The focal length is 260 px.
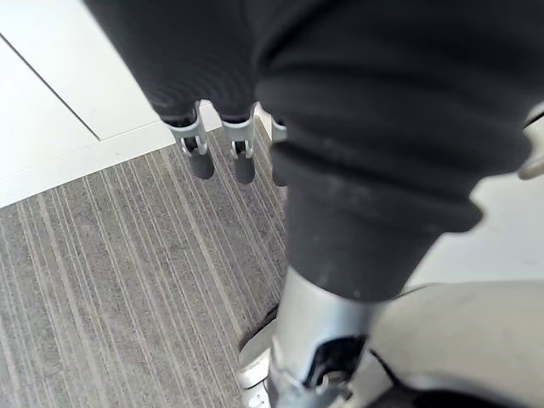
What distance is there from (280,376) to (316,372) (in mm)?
14

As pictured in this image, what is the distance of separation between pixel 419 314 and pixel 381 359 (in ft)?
0.11

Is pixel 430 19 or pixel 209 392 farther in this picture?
pixel 209 392

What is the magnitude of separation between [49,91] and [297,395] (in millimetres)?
577

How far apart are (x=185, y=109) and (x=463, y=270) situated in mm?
293

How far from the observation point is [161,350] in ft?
1.79

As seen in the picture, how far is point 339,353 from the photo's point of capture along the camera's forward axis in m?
0.07

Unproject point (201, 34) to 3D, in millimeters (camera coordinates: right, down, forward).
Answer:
(-20, -45, 65)

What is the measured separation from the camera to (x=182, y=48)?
0.07 metres

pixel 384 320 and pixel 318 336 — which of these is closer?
pixel 318 336

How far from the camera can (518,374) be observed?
85 millimetres

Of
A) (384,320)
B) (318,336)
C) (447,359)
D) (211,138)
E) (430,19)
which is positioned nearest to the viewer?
(430,19)

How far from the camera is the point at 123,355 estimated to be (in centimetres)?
53.9

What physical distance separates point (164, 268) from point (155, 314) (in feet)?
0.33

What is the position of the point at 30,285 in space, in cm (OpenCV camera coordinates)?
(-54.4, 16.0, 56.0)

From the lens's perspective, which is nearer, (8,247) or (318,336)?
(318,336)

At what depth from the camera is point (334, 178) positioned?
0.05 m

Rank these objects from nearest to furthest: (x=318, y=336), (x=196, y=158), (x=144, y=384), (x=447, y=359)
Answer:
(x=318, y=336) < (x=447, y=359) < (x=196, y=158) < (x=144, y=384)

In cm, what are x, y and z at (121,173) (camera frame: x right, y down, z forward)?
(-38.6, -9.3, 63.1)

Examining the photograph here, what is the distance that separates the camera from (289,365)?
3.08 inches

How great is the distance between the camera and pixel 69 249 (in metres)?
0.58

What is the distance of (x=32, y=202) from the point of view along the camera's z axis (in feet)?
1.98

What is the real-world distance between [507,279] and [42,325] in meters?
0.79
